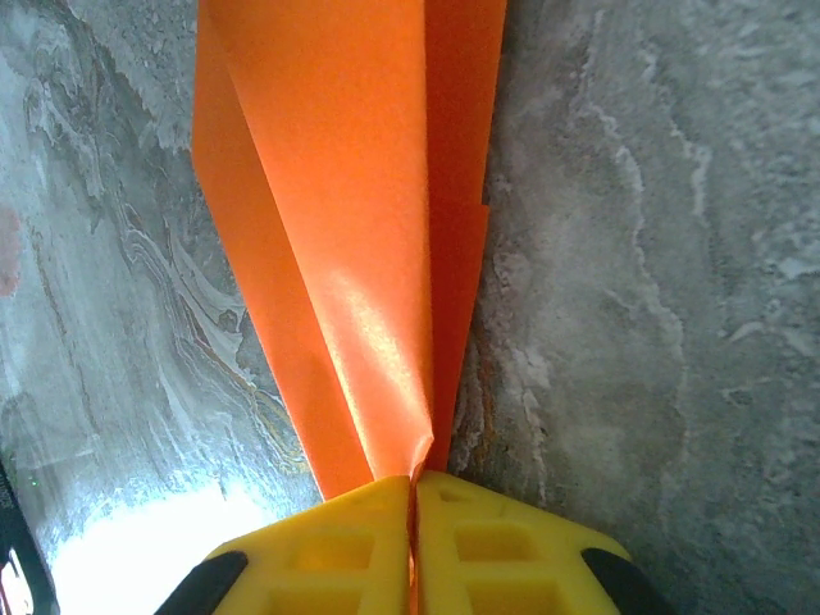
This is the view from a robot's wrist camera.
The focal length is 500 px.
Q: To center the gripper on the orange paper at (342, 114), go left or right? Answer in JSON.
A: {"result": "left"}
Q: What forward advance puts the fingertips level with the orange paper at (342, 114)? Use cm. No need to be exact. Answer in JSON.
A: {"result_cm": 3}
